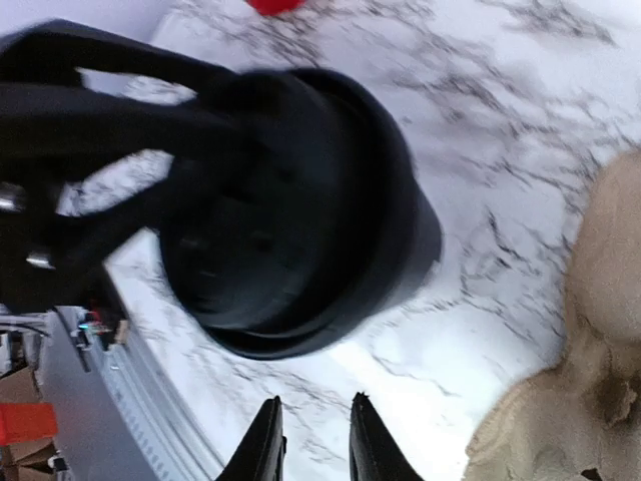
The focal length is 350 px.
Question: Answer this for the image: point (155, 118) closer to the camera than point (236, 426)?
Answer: Yep.

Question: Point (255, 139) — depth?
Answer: 3.4 inches.

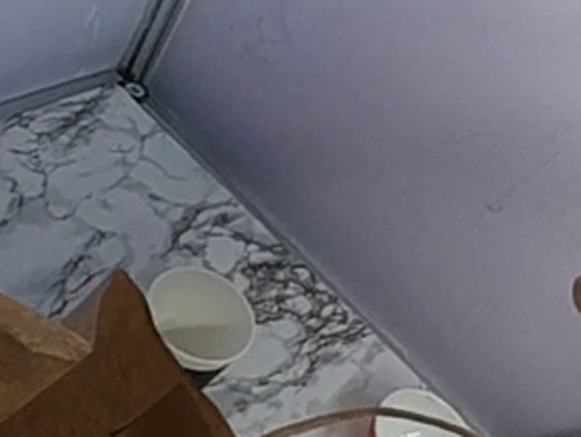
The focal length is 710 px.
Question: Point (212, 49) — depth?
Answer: 33.4 inches.

